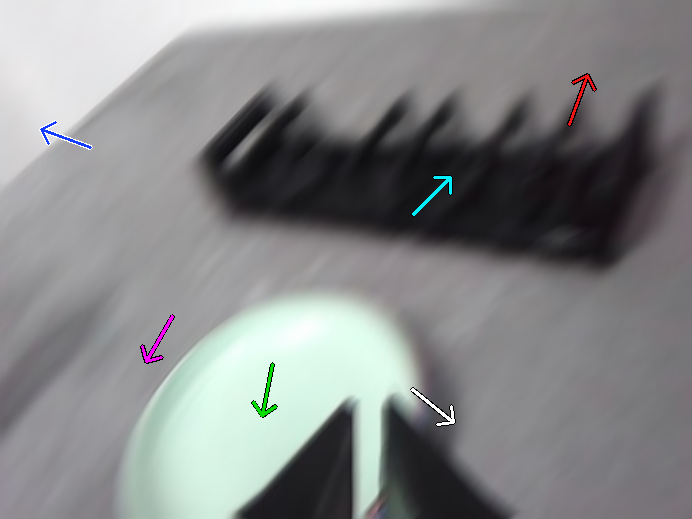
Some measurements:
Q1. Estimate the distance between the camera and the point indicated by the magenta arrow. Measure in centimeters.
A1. 55.2 centimeters

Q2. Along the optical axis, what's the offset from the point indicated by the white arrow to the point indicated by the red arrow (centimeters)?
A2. 23.3 centimeters

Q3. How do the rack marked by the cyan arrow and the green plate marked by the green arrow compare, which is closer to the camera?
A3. the green plate

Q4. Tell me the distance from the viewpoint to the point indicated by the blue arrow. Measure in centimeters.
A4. 161.8 centimeters

